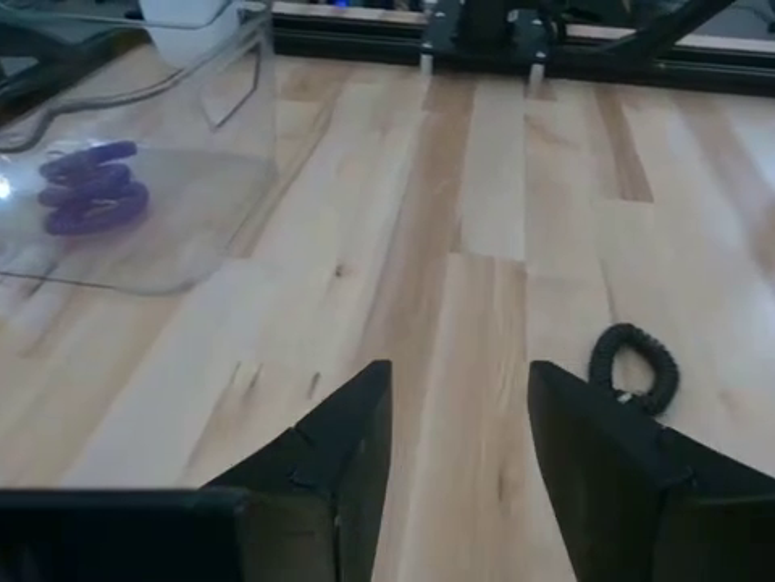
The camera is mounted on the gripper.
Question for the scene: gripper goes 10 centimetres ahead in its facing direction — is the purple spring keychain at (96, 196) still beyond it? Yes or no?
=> Yes
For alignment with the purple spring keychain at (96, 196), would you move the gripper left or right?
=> The answer is left.
